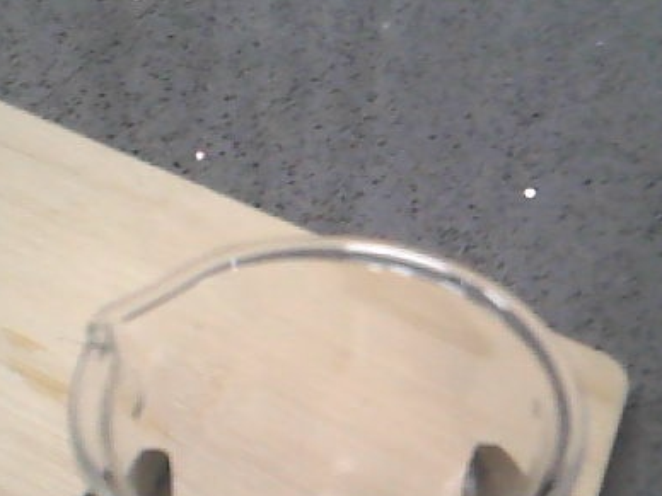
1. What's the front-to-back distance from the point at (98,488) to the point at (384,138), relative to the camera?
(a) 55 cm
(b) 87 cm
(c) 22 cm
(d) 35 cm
c
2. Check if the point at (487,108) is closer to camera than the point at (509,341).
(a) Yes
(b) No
b
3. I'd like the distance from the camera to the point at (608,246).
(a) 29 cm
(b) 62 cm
a
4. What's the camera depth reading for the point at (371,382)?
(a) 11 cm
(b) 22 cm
b
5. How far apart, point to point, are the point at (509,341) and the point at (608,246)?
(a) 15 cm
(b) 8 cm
b
